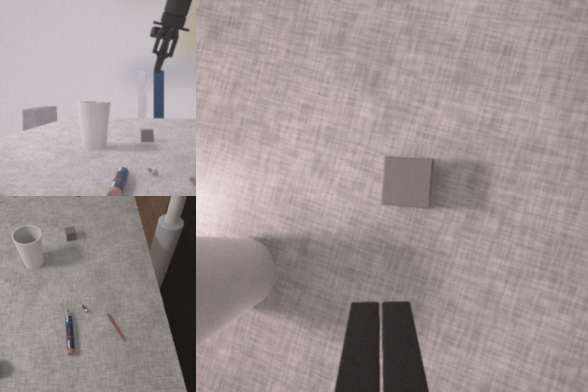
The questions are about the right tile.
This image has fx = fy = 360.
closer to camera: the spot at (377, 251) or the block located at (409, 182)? I'd say the block located at (409, 182).
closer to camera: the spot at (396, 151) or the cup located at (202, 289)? I'd say the cup located at (202, 289).
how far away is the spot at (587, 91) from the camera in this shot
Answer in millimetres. 250 millimetres or so.
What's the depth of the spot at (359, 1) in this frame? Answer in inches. That's 11.2 inches.
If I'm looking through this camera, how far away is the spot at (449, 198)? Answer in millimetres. About 267 millimetres.
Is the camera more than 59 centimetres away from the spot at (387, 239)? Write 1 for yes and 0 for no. 0
